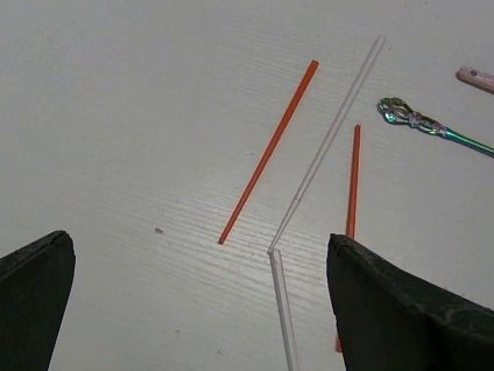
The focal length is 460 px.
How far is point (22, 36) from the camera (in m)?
0.43
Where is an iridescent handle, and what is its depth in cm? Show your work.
Pixel: (395, 111)
Edge pixels: (377, 106), (441, 124)
Size in the image = sqrt((441 - 377)**2 + (124 - 106)**2) = 66 px
Real size ~ 5.8 cm
Depth = focal length * real size / size in the image = 460 * 5.8 / 66 = 40.4 cm
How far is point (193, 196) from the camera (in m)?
0.38
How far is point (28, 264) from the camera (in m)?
0.12
